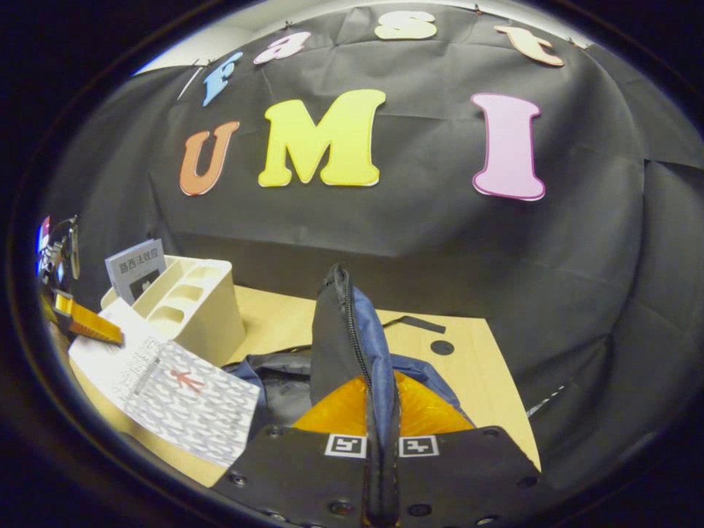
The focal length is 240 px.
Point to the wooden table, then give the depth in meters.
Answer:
[479, 374], 0.389 meters

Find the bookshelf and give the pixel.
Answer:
(197,300)

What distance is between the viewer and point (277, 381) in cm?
35.6

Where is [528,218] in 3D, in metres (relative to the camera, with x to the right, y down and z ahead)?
(0.378, -0.126, 0.419)

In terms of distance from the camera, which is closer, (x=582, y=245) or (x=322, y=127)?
(x=582, y=245)

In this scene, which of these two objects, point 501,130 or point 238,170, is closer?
point 501,130

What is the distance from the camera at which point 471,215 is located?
0.465 m

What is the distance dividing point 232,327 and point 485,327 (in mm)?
615

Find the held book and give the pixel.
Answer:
(173, 388)

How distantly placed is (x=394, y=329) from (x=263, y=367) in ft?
1.077

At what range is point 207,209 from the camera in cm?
72.5

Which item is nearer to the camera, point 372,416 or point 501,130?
point 372,416

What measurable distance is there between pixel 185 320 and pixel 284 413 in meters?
0.225

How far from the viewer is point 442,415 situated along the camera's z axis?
78 millimetres

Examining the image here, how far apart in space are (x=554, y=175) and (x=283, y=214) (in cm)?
68.4

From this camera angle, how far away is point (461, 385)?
0.367 m

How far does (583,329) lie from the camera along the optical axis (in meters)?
0.397

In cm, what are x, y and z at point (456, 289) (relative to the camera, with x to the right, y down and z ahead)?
(25.7, 6.7, 55.3)

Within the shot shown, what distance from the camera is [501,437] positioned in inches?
1.93

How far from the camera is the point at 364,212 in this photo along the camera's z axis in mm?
557
